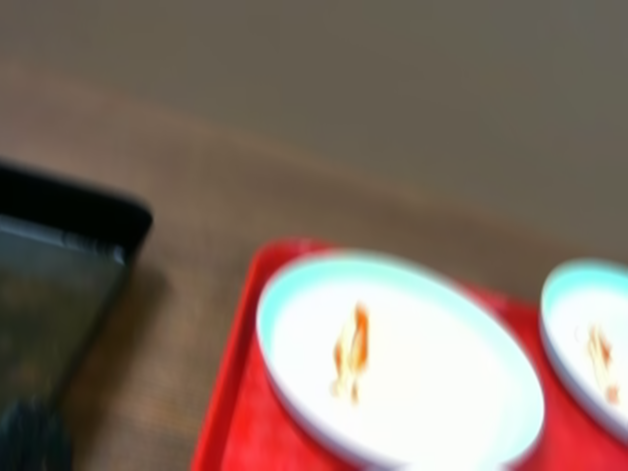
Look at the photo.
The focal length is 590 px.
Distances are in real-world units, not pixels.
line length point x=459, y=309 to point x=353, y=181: 216 mm
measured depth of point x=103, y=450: 276 mm
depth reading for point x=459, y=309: 423 mm
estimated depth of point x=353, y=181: 597 mm
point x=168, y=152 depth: 533 mm
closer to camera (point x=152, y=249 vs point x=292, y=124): point x=152, y=249
